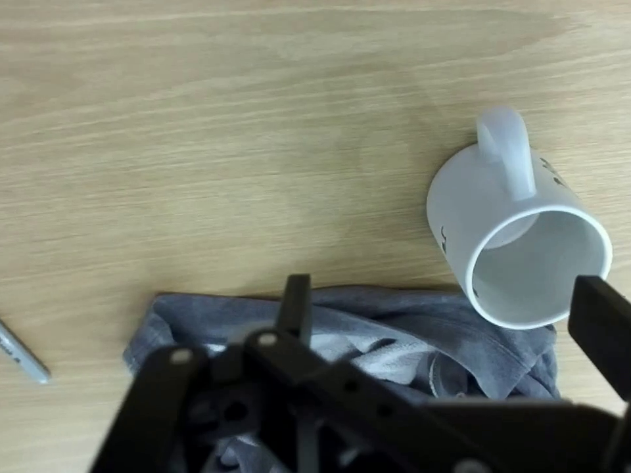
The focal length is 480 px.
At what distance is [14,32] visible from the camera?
0.319 metres

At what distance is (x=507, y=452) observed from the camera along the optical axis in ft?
0.266

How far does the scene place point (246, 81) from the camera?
0.331m

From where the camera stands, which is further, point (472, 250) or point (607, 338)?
point (472, 250)

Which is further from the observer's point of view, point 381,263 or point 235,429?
point 381,263

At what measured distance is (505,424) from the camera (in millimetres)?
87

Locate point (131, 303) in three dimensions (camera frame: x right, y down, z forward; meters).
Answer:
(-0.156, 0.058, 0.424)

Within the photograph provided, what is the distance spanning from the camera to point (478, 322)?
0.391 metres

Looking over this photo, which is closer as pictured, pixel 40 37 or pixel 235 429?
pixel 235 429

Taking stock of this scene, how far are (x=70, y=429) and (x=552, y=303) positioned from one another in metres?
0.474

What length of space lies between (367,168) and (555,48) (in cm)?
15.1

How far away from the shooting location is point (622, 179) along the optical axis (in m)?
0.362

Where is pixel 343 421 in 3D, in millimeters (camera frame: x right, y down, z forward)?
(5, 32, 83)

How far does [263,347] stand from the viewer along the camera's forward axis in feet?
0.368

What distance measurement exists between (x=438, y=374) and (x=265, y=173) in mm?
217

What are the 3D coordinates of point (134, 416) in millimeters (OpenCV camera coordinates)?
(-33, 33, 91)

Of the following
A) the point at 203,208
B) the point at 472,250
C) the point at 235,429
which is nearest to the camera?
the point at 235,429

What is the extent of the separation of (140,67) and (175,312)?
0.191m

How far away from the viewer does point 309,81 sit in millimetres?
330

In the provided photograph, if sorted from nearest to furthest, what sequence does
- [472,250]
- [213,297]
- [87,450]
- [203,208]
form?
[472,250] < [203,208] < [213,297] < [87,450]

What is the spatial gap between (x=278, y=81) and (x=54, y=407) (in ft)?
1.275

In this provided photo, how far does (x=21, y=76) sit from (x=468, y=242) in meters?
0.307

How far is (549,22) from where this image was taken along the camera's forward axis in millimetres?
308
